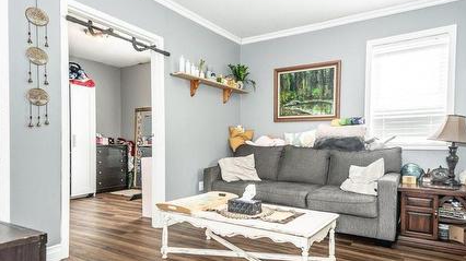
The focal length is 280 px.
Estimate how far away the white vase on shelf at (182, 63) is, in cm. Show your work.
Edge pixels: (182, 55), (182, 72)
Actual span: about 19.6 cm
Apparent span = 72 - 55 = 17 px
Distance = focal length * actual span / apparent span = 280 * 19.6 / 17 = 322.8 cm
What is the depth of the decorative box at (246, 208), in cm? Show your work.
Edge pixels: (227, 205), (261, 208)
Actual span: about 25.3 cm
Apparent span = sqrt((261 - 227)^2 + (208 - 205)^2) = 34 px
Distance = focal length * actual span / apparent span = 280 * 25.3 / 34 = 208.4 cm
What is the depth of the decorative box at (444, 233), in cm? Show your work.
Edge pixels: (444, 223), (443, 240)
Actual span: about 15.6 cm
Apparent span = sqrt((444 - 443)^2 + (240 - 223)^2) = 17 px
Distance = focal length * actual span / apparent span = 280 * 15.6 / 17 = 256.9 cm
